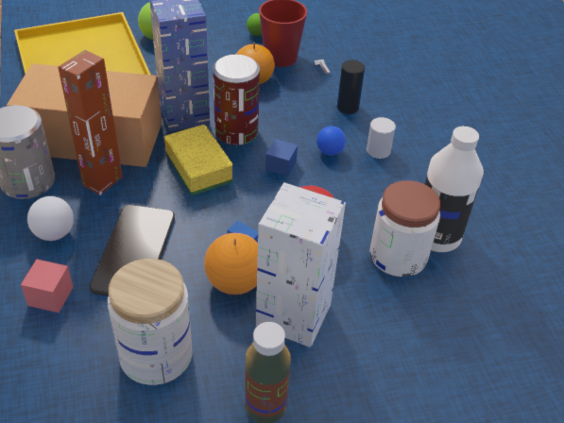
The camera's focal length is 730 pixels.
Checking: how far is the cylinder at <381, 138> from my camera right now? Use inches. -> 41.5 inches
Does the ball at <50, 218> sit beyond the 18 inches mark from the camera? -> yes
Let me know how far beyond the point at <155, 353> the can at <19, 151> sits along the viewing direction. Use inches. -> 6.9 inches
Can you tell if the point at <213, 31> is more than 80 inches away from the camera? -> no
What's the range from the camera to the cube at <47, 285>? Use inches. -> 33.2 inches
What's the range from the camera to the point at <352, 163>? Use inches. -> 42.2 inches
